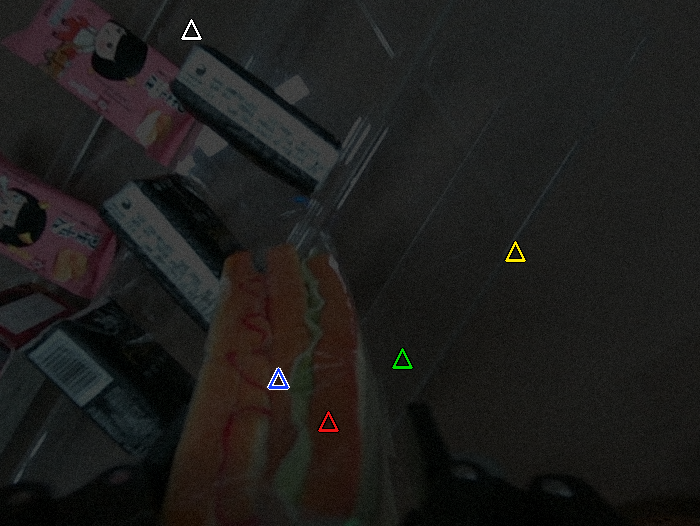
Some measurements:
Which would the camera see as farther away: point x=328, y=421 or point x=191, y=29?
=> point x=191, y=29
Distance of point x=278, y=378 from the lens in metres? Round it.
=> 0.13
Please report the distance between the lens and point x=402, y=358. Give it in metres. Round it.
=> 0.37
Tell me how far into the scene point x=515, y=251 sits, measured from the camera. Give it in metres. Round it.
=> 0.36
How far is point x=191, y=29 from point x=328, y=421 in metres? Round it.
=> 0.30
